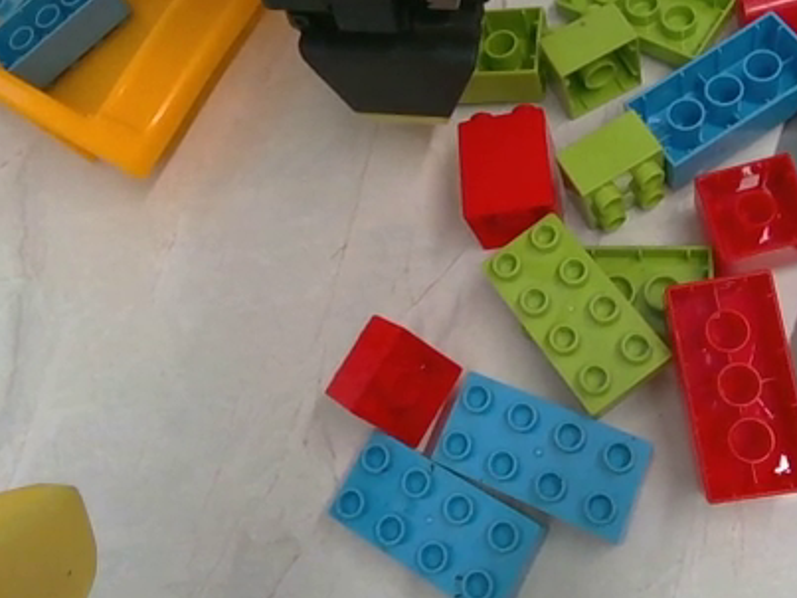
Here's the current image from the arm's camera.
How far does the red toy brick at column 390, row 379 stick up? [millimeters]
36 millimetres

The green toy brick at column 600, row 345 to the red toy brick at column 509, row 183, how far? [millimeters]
63 millimetres

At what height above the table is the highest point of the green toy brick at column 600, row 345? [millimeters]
29 millimetres

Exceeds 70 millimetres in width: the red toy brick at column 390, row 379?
No

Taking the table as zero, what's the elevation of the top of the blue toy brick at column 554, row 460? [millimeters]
24 millimetres

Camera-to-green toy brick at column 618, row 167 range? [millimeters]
259 millimetres

